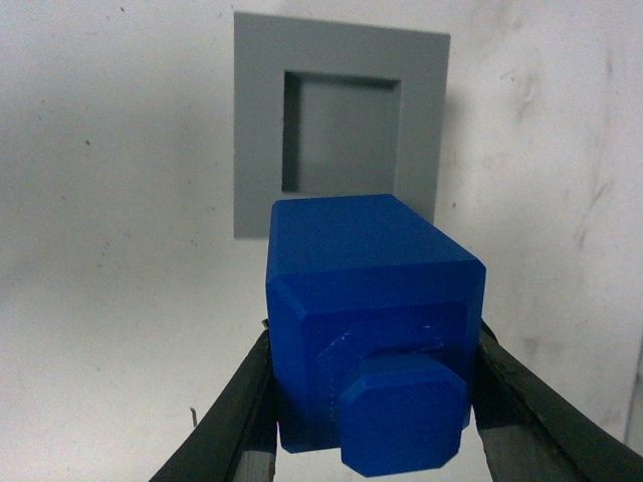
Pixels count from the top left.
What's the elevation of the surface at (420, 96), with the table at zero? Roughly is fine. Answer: Measured up from the table, the surface at (420, 96) is at 80 millimeters.
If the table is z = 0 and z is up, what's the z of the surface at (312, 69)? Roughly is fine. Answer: The surface at (312, 69) is 82 millimeters above the table.
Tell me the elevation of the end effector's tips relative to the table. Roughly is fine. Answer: The fingertips are 162 millimeters off the table.
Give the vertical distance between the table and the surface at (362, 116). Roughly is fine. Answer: The surface at (362, 116) is 69 millimeters above the table.
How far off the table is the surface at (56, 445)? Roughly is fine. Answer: Measured up from the table, the surface at (56, 445) is at 0 millimeters.
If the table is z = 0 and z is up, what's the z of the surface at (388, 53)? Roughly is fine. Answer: Relative to the table, the height of the surface at (388, 53) is 82 millimeters.
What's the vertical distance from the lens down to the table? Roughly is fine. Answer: The lens's height over the table is 254 millimeters.
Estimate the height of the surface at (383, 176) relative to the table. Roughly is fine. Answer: Relative to the table, the height of the surface at (383, 176) is 75 millimeters.
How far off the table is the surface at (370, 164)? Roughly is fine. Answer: The surface at (370, 164) is 71 millimeters above the table.
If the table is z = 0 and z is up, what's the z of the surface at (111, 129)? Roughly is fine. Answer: Measured up from the table, the surface at (111, 129) is at 0 millimeters.
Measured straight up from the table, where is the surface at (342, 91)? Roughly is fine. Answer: The surface at (342, 91) is 69 millimeters above the table.
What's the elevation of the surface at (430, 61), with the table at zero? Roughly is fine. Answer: The surface at (430, 61) is 81 millimeters above the table.
